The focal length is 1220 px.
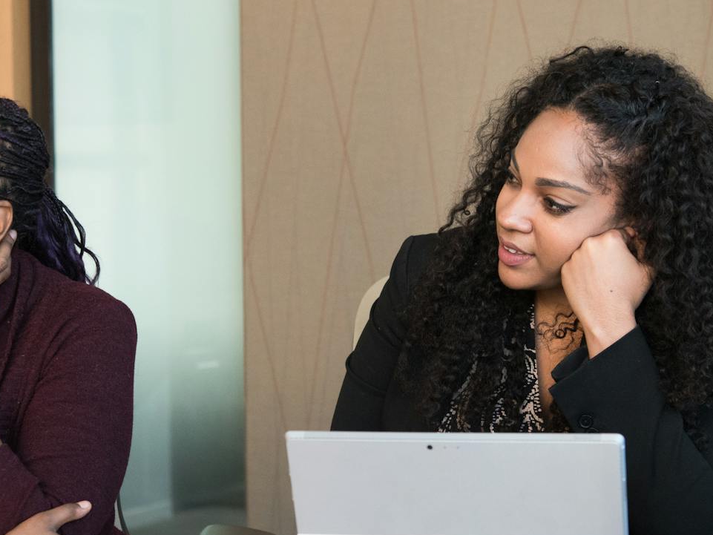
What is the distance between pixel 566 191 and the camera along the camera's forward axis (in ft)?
5.74

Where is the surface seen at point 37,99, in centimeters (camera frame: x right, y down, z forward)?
(-86, -45, 326)

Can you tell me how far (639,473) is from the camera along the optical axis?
1571 millimetres

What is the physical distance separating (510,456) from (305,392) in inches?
76.7

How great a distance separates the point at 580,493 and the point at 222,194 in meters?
2.17

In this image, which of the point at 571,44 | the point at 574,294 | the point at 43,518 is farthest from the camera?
the point at 571,44

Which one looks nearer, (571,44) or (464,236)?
(464,236)

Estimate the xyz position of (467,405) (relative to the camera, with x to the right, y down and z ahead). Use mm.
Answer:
(169, 210, 1855)

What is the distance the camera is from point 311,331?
3092mm

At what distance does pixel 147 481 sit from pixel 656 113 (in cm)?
189

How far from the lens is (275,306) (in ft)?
10.2

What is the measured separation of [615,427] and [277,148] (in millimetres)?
1678

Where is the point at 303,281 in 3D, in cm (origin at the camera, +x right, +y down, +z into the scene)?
(-14, 4, 310)

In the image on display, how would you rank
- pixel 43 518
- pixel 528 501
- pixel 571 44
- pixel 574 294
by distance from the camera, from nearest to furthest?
1. pixel 528 501
2. pixel 43 518
3. pixel 574 294
4. pixel 571 44

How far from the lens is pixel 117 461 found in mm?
1608

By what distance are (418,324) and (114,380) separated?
19.6 inches

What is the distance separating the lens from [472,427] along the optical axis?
1.85 m

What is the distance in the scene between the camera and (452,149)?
305 cm

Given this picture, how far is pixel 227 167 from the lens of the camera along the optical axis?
322 cm

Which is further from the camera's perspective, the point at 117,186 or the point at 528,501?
the point at 117,186

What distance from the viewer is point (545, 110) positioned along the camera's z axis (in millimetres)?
1841

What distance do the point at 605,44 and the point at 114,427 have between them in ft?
5.90

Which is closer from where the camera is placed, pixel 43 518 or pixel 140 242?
pixel 43 518
